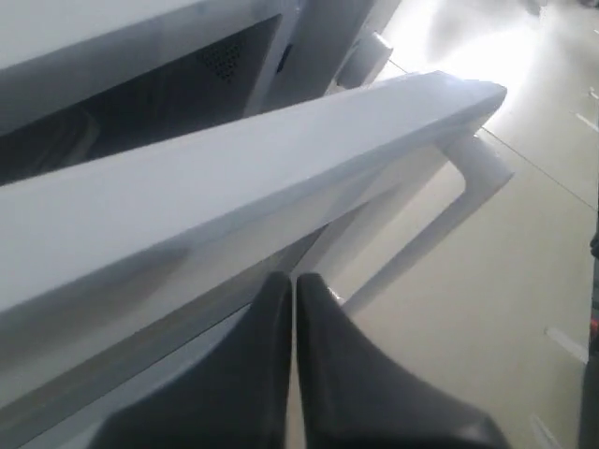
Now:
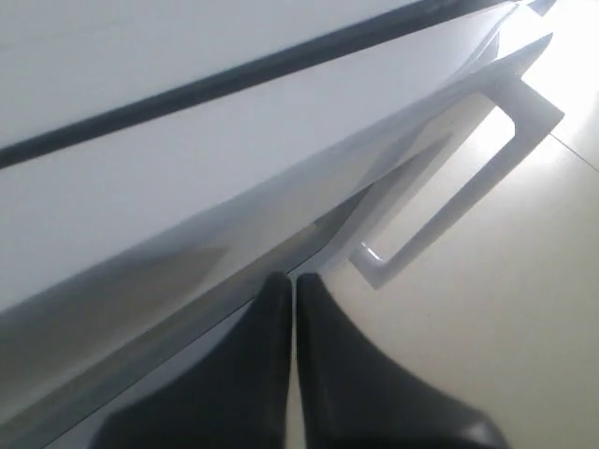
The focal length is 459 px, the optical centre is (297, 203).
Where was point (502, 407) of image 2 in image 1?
[406, 354]
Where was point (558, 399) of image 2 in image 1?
[456, 340]
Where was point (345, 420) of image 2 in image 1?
on the gripper
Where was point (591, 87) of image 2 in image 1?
[480, 53]
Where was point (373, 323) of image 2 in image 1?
hidden
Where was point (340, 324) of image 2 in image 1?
on the gripper
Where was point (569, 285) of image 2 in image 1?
[463, 237]
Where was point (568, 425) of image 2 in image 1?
[466, 362]
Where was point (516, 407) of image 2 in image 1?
[419, 352]
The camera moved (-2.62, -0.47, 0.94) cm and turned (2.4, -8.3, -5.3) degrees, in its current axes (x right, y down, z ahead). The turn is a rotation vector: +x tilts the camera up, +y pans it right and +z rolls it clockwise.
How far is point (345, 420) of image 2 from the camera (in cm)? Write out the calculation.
Same point in image 1: it moves with the camera, so can't triangulate
Depth: about 5.3 cm
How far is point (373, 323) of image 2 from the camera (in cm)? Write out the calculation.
Same point in image 1: hidden, so can't triangulate
Depth: about 40.6 cm
